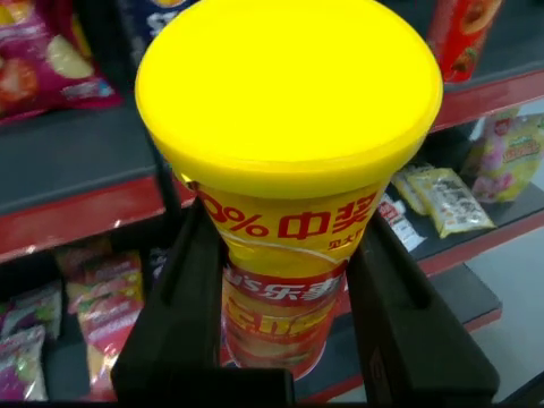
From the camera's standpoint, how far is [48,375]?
609mm

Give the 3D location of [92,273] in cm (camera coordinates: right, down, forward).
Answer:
(-36.9, 14.3, 73.2)

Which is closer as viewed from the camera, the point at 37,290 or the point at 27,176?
the point at 27,176

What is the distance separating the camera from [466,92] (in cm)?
44.8

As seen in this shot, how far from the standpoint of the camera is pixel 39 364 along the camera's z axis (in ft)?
1.97

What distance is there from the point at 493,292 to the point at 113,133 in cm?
119.9

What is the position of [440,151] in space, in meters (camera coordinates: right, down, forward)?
(0.454, -0.142, 1.020)

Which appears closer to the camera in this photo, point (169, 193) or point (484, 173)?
point (169, 193)

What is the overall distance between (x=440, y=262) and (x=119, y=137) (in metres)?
0.71

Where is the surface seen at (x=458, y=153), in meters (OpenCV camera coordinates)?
(0.487, -0.132, 0.989)

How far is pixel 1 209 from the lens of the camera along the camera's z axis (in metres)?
0.32

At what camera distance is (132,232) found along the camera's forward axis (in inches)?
30.48

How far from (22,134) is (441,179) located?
2.881 feet

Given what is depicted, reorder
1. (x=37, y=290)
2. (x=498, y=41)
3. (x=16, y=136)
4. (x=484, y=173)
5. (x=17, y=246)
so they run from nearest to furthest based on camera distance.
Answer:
(x=17, y=246) < (x=16, y=136) < (x=498, y=41) < (x=37, y=290) < (x=484, y=173)

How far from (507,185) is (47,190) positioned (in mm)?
935

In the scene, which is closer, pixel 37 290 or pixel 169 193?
pixel 169 193

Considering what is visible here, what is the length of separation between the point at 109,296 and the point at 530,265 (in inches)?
56.03

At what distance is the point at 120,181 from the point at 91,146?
8.2 centimetres

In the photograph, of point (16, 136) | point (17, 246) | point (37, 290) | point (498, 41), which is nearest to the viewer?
point (17, 246)

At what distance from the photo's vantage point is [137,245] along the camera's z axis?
789 millimetres

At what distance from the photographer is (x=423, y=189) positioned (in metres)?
0.90

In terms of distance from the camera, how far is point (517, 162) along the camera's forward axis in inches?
33.87

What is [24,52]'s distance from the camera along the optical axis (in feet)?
1.29
